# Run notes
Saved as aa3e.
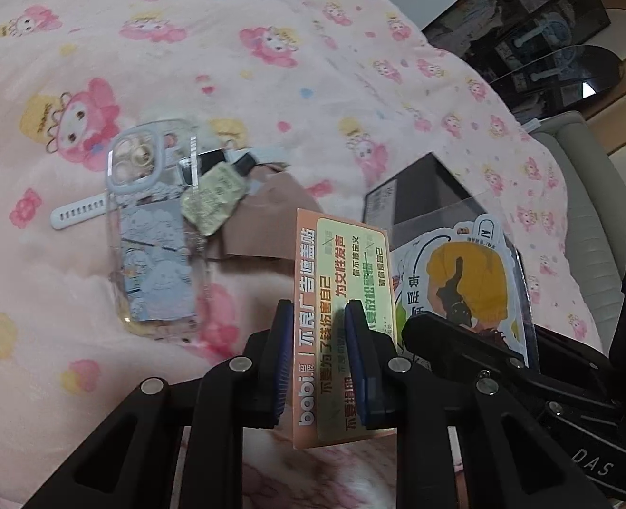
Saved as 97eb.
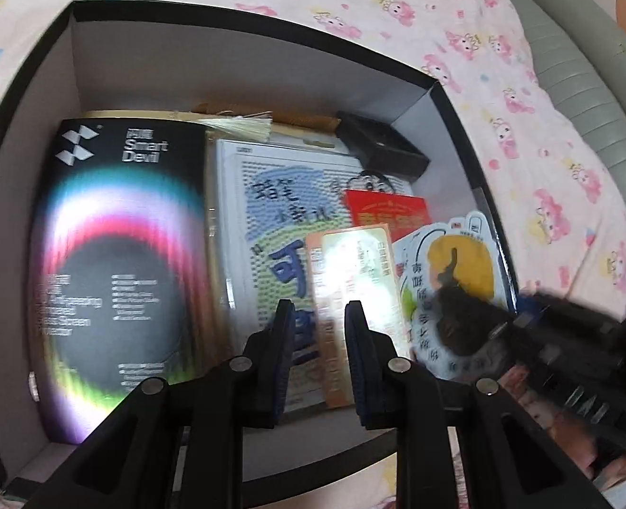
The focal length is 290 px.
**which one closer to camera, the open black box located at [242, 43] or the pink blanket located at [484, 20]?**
It's the open black box.

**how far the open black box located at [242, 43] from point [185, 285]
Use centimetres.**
About 15.3 centimetres, straight-line.

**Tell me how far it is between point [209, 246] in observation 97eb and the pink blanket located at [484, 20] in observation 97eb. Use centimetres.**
It's about 79.2 centimetres.

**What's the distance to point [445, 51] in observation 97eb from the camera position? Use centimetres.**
41.6 centimetres, roughly.

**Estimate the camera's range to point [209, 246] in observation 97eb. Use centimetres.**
Its depth is about 15.4 centimetres.

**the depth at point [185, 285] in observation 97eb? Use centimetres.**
Close to 14.0 centimetres.

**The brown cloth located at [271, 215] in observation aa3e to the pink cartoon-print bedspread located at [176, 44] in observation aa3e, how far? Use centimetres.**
Roughly 24.1 centimetres.

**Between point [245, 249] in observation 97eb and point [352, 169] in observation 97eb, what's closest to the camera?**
Point [245, 249] in observation 97eb, by the look of it.

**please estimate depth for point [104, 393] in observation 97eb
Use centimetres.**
I'd estimate 10.4 centimetres.

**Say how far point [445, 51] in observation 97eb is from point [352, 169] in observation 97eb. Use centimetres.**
Around 43.4 centimetres.

